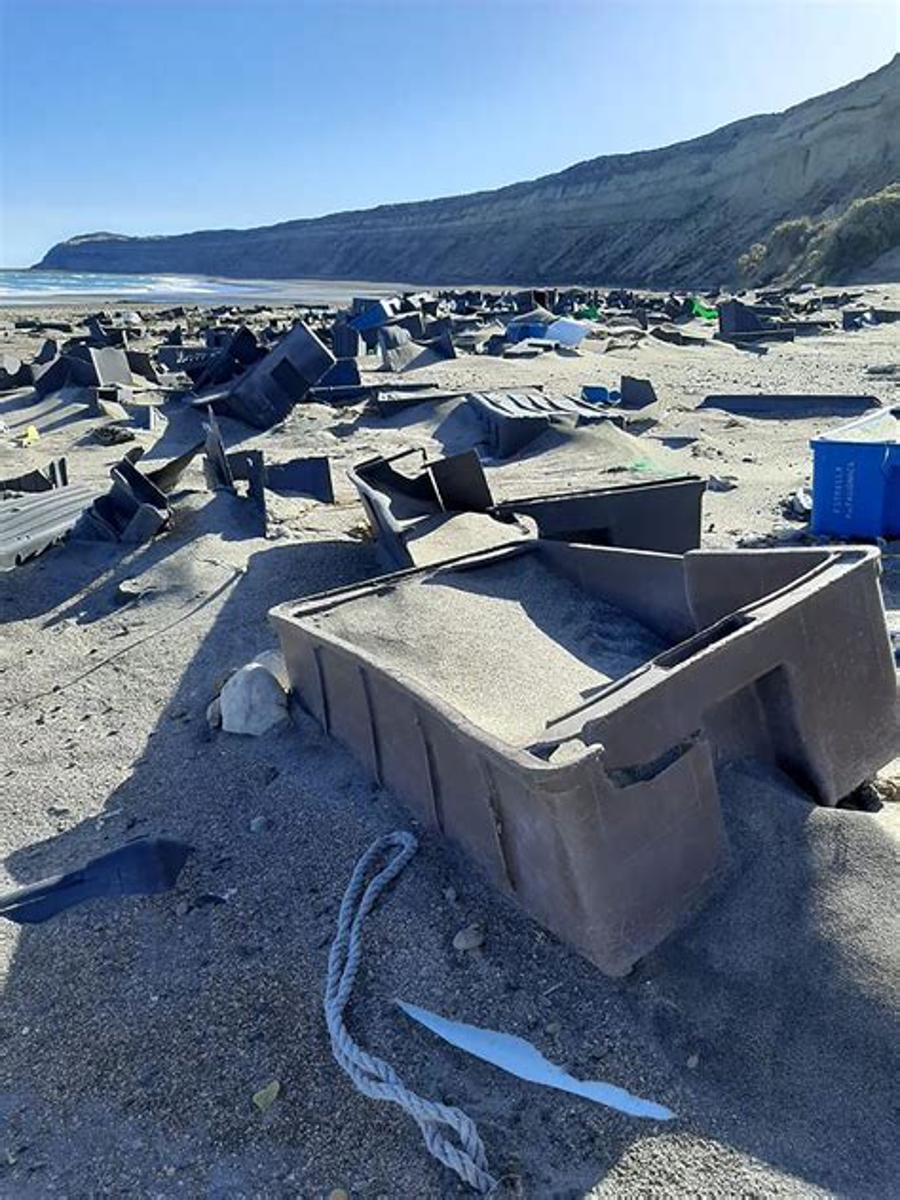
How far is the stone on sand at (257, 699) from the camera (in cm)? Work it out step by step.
Opposite edges: (252, 662), (252, 737)
Real size ~ 29.7 cm
Apparent size = 737 - 662 = 75 px
Focal length ~ 950 px
Depth = focal length * real size / apparent size = 950 * 29.7 / 75 = 376.2 cm
